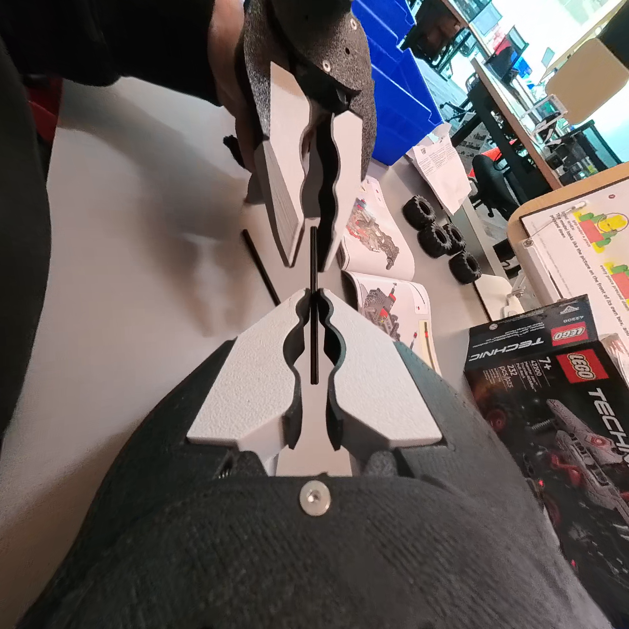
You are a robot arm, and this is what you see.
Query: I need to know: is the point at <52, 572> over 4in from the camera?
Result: yes
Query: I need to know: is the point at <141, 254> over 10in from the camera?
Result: no
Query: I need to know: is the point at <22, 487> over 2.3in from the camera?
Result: yes
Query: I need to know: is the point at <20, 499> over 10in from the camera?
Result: no
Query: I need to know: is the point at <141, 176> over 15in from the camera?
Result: no
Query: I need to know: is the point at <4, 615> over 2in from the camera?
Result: yes
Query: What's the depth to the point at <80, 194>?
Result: The depth is 7.6in.
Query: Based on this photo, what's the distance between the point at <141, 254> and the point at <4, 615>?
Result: About 7.6in.
